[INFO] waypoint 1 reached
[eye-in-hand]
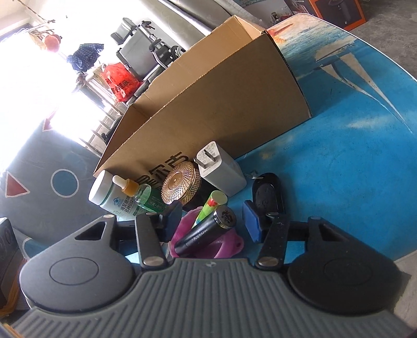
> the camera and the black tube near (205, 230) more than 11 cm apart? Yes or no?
yes
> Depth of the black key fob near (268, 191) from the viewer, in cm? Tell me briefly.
The depth of the black key fob near (268, 191) is 17.9 cm.
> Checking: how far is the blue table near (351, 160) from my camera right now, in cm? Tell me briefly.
The blue table near (351, 160) sits 14.5 cm from the camera.
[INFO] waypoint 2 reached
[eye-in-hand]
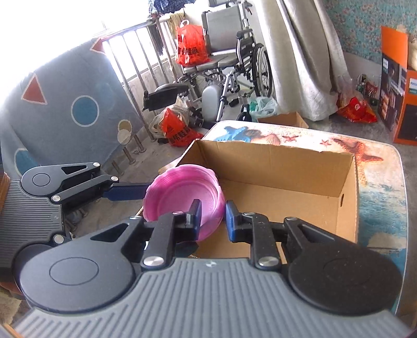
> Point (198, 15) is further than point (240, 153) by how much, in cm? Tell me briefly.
The difference in camera distance, point (198, 15) minus point (240, 153), is 120.1 cm.
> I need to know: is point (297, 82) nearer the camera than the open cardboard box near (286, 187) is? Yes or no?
no
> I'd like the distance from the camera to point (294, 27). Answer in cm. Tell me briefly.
Point (294, 27) has a depth from the camera of 86.6 cm.
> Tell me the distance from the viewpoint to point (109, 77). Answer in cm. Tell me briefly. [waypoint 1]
Looking through the camera, point (109, 77) is about 127.8 cm away.
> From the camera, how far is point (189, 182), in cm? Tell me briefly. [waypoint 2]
Point (189, 182) lies at roughly 16.3 cm from the camera.
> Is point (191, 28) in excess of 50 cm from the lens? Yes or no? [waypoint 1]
yes
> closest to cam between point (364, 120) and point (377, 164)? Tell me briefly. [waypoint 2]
Comparing point (364, 120) and point (377, 164), the smaller distance from the camera belongs to point (377, 164).
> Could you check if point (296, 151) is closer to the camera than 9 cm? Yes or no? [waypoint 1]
no
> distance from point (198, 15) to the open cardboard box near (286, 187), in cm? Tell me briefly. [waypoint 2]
A string stretched from point (198, 15) to the open cardboard box near (286, 187) would measure 195.3 cm.
